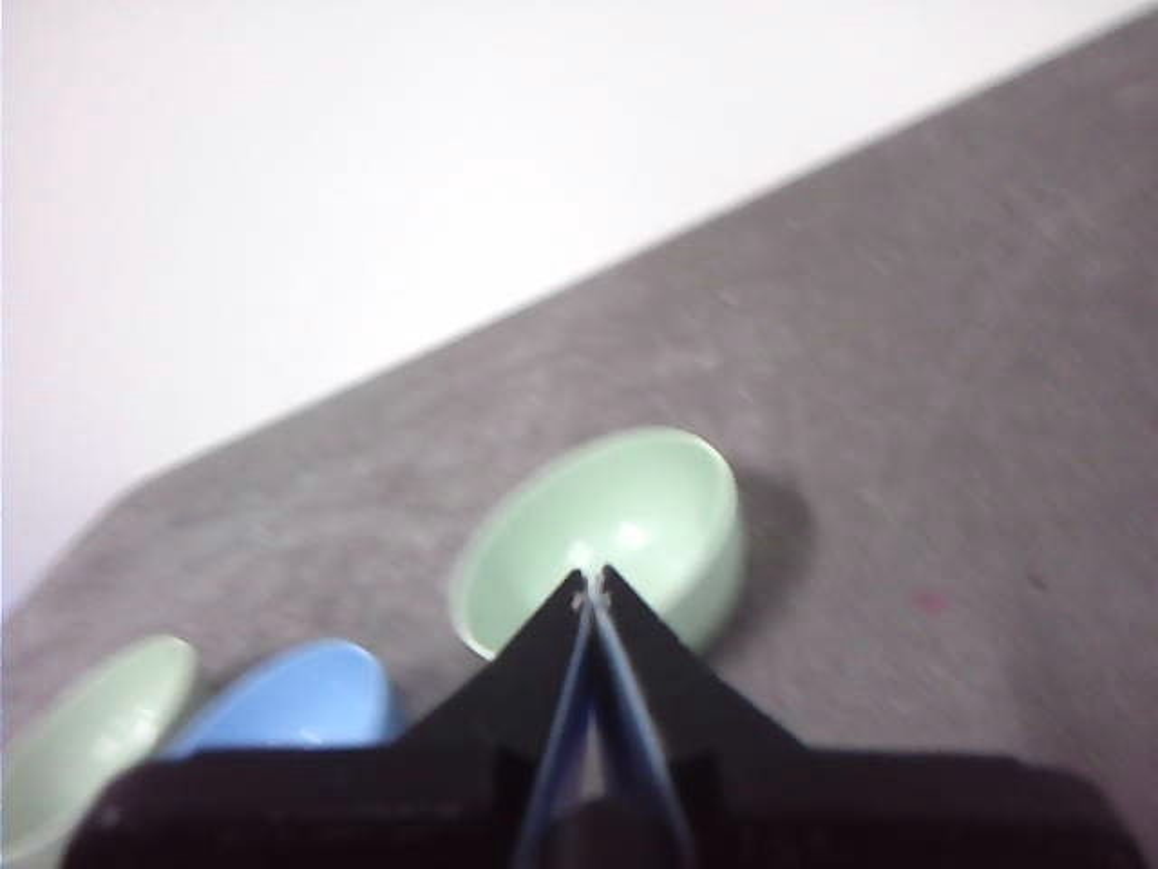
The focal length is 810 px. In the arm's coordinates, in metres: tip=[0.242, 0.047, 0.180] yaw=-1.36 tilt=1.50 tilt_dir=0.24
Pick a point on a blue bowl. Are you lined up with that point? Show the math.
Blue bowl: at (290, 697)
Going straight down, the gripper lands: below the image
Offset right in the image ≈ -0.224 m
Offset up in the image ≈ 0.197 m
Image right, in the arm's axes = (cos(yaw), sin(yaw)) = (cos(-1.36), sin(-1.36)) = (0.209, -0.978)
Image up, in the arm's axes = (-sin(yaw), cos(yaw)) = (0.978, 0.209)
Move = offset right · image right + offset up · image up = -0.224 · (0.209, -0.978) + 0.197 · (0.978, 0.209) = (0.146, 0.260) m
New position = tip + move = (0.242, 0.047) + (0.146, 0.260) = (0.388, 0.307) m
Length of the move = √(0.146² + 0.260²) = 0.298 m
Lined up (within 0.02 m)? 0.298 ≥ 0.02, so no
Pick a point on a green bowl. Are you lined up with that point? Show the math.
Green bowl: at (608, 536)
Going straight down, the gripper lands: below the image
Offset right in the image ≈ -0.056 m
Offset up in the image ≈ 0.244 m
Image right, in the arm's axes = (cos(yaw), sin(yaw)) = (cos(-1.36), sin(-1.36)) = (0.209, -0.978)
Image up, in the arm's axes = (-sin(yaw), cos(yaw)) = (0.978, 0.209)
Move = offset right · image right + offset up · image up = -0.056 · (0.209, -0.978) + 0.244 · (0.978, 0.209) = (0.227, 0.106) m
New position = tip + move = (0.242, 0.047) + (0.227, 0.106) = (0.469, 0.153) m
Length of the move = √(0.227² + 0.106²) = 0.251 m
Lined up (within 0.02 m)? 0.251 ≥ 0.02, so no
